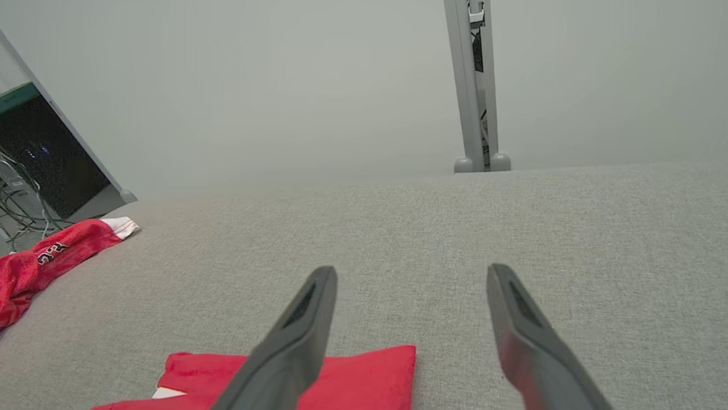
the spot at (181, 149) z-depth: 0.97 m
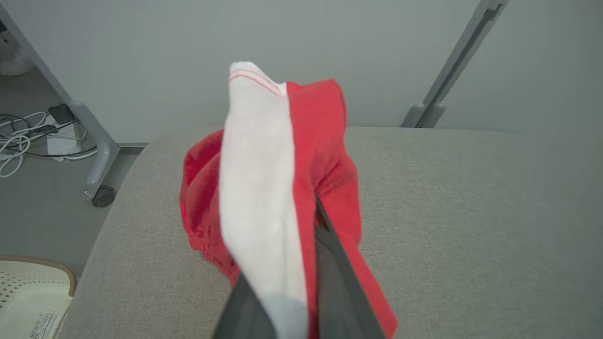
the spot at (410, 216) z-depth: 0.29 m
